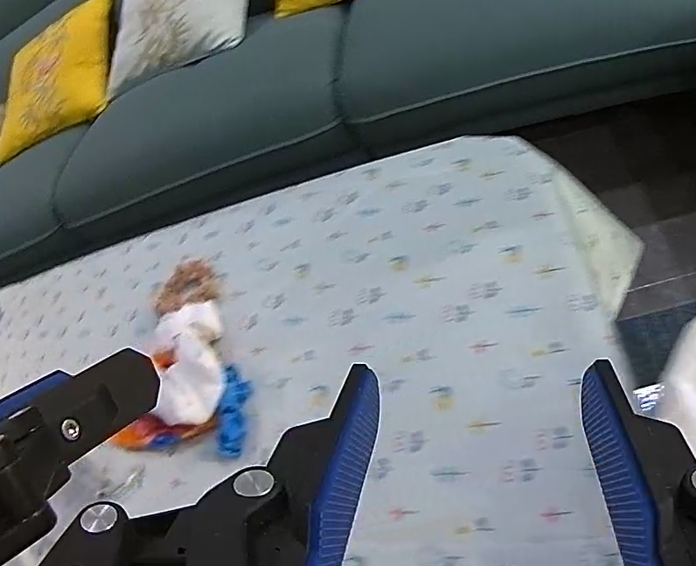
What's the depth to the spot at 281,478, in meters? 0.089
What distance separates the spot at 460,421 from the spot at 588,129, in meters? 0.991
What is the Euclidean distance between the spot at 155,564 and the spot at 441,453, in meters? 0.291
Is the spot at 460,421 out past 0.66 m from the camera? no
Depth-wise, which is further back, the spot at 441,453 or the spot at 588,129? spot at 588,129
